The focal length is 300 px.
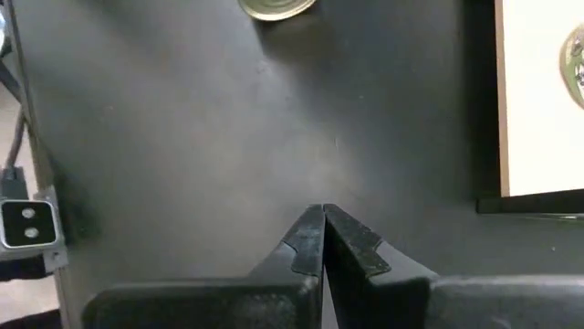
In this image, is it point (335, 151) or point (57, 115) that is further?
point (57, 115)

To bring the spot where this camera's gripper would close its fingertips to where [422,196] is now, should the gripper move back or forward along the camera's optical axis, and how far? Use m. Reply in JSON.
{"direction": "forward", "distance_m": 0.132}

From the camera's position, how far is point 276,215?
0.848 feet

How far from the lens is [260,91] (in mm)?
280

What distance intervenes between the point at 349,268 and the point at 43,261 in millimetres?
342

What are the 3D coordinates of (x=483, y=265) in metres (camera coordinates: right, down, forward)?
(0.142, 0.076, 0.226)

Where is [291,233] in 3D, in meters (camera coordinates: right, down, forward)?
(-0.002, 0.018, 0.081)

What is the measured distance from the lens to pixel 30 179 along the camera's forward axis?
0.987 ft

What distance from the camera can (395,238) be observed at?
239 millimetres

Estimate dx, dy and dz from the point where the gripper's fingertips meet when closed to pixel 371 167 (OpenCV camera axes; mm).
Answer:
(52, -17, 143)

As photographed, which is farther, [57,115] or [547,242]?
[57,115]

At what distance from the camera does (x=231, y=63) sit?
0.29m

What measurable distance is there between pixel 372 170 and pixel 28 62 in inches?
15.75

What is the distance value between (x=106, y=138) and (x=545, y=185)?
373 mm

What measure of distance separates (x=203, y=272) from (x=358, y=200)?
0.490ft

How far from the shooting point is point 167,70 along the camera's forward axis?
0.990 feet

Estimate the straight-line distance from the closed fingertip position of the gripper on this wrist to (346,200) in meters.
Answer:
0.14

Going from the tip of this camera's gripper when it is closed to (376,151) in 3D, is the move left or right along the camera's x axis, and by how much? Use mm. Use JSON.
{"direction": "right", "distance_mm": 56}

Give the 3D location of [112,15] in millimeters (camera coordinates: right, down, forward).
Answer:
(-205, -166, 327)

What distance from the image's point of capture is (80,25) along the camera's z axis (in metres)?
0.33

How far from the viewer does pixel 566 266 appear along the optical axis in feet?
0.71

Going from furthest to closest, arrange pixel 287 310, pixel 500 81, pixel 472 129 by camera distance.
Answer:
pixel 472 129 → pixel 500 81 → pixel 287 310

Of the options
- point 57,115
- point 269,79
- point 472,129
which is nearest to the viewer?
point 472,129

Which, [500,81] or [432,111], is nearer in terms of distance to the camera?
[500,81]

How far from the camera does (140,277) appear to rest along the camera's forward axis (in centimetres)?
27.0

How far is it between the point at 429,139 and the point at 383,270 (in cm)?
21.3

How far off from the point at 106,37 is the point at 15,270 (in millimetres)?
251
